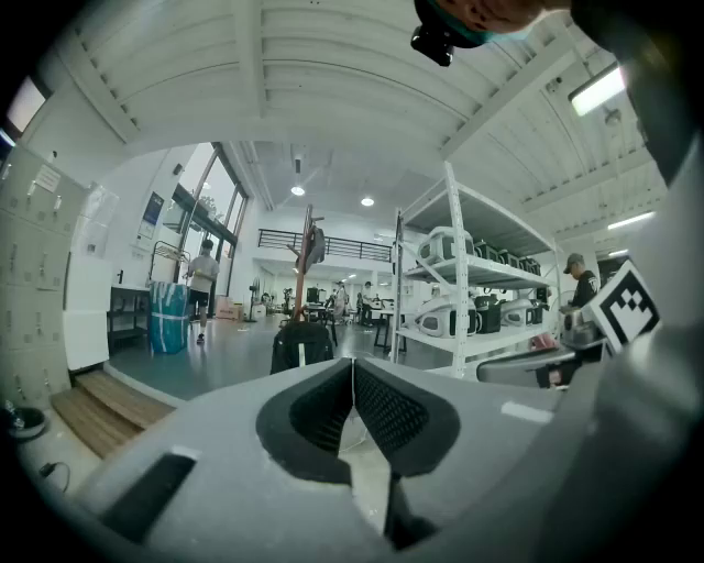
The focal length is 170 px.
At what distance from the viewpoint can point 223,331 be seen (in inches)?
115.58

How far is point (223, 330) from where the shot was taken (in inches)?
118.57

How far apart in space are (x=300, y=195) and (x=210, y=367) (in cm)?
596.3

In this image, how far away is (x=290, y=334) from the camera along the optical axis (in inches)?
26.73

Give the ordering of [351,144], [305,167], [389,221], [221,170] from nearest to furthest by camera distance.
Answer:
[351,144] → [221,170] → [305,167] → [389,221]

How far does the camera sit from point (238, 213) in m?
4.876

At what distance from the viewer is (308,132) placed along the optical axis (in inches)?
46.38

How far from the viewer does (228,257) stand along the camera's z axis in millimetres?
4619

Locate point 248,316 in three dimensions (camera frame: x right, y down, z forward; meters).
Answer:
(-3.240, 1.174, 4.632)

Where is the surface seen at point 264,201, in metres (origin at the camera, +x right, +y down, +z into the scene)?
(-3.539, -3.120, 5.935)

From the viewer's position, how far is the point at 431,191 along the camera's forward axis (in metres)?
0.976

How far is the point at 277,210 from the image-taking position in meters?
6.377

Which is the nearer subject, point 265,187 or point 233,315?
point 233,315

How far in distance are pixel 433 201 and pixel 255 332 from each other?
3966mm

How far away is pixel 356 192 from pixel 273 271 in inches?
173.36

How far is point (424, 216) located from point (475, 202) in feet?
1.227

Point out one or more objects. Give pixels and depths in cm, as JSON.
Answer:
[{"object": "bag", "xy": [303, 344], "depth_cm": 73.0}]

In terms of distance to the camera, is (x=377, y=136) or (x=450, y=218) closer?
(x=450, y=218)
